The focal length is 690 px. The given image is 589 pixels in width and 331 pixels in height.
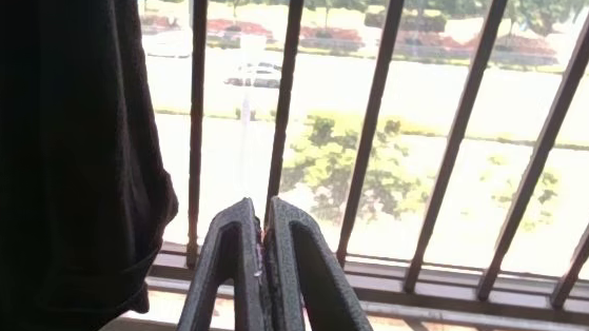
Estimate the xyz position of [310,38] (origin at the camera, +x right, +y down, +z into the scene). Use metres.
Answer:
(0.017, -0.173, 0.988)

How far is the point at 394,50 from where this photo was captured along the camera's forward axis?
999 millimetres

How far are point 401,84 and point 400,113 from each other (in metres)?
0.048

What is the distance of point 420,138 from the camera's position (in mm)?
1084

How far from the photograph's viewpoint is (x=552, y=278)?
1243 millimetres

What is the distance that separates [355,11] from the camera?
966 millimetres

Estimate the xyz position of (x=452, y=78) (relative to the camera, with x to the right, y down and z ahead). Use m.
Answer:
(0.216, -0.119, 1.023)

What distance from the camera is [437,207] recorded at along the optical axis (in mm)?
1125

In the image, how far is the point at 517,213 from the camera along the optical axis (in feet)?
3.721

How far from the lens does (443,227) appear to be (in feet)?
3.893

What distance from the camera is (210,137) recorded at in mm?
1086

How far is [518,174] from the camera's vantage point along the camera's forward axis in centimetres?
112.2

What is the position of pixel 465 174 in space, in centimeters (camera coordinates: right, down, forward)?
(26.1, 1.7, 112.3)
